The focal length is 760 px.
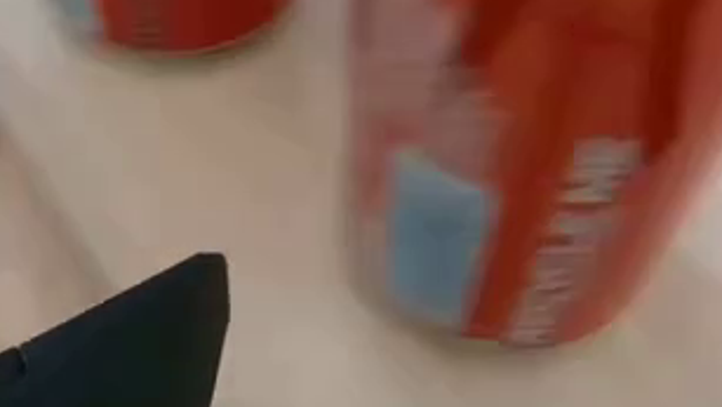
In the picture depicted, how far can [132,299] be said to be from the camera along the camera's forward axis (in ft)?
0.30

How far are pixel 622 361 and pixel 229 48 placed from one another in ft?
0.40

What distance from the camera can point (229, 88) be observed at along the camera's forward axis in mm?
192

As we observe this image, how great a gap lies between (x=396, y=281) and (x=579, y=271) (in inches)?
1.36

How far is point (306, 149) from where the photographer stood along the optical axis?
18.1cm

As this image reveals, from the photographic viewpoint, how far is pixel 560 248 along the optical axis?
119mm

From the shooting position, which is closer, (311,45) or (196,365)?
(196,365)

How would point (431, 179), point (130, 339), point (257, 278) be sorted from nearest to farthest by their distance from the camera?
point (130, 339), point (431, 179), point (257, 278)

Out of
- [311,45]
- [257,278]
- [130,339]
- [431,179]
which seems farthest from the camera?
[311,45]

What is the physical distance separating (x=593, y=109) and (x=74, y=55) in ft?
0.48

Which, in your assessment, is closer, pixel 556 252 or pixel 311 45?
pixel 556 252

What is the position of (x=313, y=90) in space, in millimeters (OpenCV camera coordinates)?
(-12, -29, 193)

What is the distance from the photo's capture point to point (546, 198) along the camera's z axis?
0.11 m

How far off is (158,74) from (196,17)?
0.02 metres

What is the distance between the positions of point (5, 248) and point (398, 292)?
123 millimetres

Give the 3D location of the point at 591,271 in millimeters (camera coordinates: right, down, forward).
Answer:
(39, 11, 126)

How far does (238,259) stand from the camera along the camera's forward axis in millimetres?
162

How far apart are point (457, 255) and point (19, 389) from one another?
7.3cm

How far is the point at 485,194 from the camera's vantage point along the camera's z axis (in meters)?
0.11

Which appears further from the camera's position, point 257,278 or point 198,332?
point 257,278

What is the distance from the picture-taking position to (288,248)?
0.16 metres

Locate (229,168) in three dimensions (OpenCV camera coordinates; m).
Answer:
(-0.029, -0.008, 0.176)

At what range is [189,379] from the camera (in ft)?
0.31
